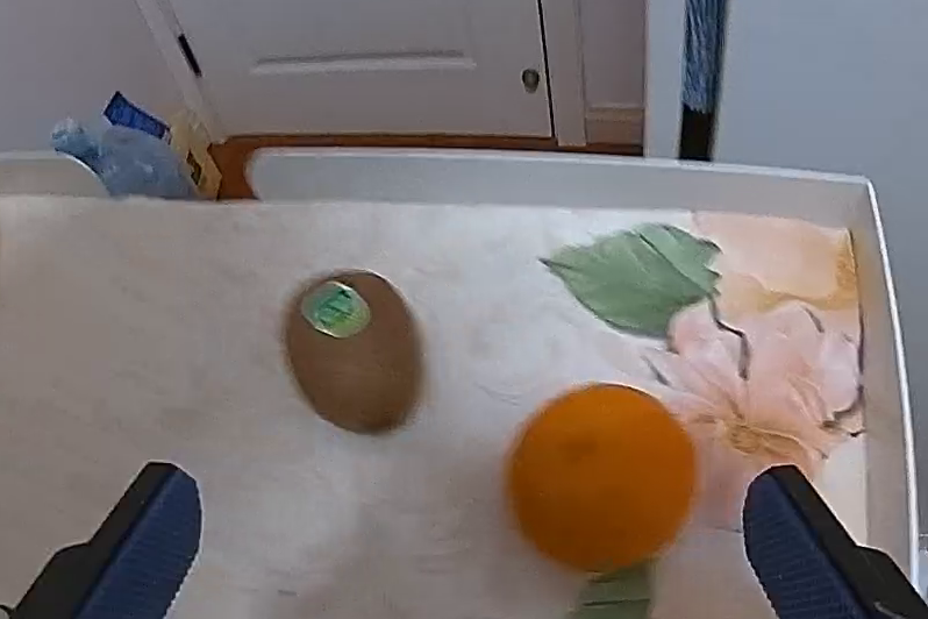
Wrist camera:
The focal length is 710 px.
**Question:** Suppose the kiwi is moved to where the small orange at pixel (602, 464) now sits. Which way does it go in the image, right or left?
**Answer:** right

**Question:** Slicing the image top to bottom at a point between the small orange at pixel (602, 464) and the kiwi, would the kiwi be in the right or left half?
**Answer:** left

